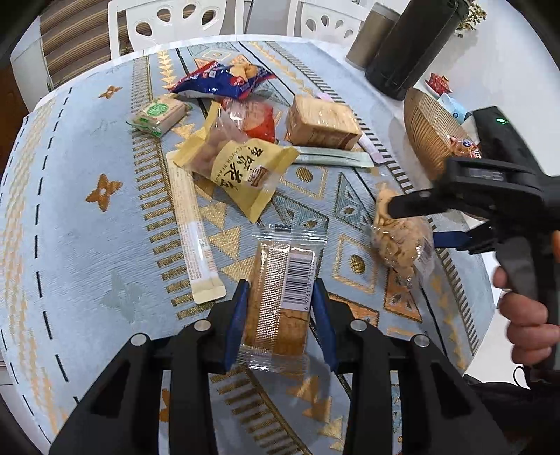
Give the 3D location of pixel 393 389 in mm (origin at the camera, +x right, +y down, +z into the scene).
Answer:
(109, 151, 144)

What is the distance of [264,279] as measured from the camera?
0.402 feet

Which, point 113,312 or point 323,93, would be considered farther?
point 323,93

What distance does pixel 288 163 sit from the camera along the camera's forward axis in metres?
0.16

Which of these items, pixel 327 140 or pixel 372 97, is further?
pixel 372 97

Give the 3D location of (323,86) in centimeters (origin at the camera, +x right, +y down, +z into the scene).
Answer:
(7.2, -24.1, 29.4)

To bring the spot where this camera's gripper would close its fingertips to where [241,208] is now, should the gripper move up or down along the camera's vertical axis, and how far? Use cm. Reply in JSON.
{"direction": "up", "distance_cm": 5.3}

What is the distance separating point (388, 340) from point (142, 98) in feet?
1.11

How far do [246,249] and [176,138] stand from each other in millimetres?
137

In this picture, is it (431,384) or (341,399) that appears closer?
(431,384)

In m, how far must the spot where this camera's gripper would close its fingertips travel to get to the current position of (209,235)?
0.07

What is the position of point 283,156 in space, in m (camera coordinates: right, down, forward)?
(0.003, -0.057, 0.156)

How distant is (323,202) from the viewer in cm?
20.1

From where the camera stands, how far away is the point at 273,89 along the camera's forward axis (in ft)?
0.84

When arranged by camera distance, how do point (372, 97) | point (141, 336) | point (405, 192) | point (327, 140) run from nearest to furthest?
point (141, 336)
point (327, 140)
point (405, 192)
point (372, 97)

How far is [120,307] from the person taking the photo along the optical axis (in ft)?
0.40

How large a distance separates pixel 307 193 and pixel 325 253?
60 millimetres

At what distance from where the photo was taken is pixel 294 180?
0.20 metres

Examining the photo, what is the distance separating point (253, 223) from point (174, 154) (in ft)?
0.34

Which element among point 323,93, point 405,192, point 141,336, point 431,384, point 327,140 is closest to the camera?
point 431,384

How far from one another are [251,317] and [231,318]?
0.117ft

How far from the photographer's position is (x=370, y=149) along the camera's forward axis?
247mm

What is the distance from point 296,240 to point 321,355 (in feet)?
0.31

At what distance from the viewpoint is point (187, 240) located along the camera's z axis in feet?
0.51

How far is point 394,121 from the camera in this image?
1.019ft

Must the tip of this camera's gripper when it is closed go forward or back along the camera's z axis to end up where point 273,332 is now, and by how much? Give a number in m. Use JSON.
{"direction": "back", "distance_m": 0.021}

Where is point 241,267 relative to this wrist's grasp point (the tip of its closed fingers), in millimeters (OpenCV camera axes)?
(-29, -8, 29)
